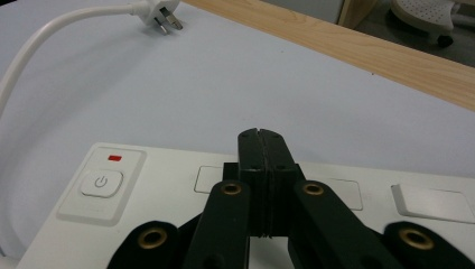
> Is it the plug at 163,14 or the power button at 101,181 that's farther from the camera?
the plug
